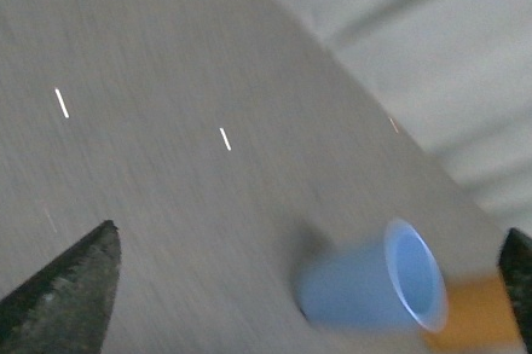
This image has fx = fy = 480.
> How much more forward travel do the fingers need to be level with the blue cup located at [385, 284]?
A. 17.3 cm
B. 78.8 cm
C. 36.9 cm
A
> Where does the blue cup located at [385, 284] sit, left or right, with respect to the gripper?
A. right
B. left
A
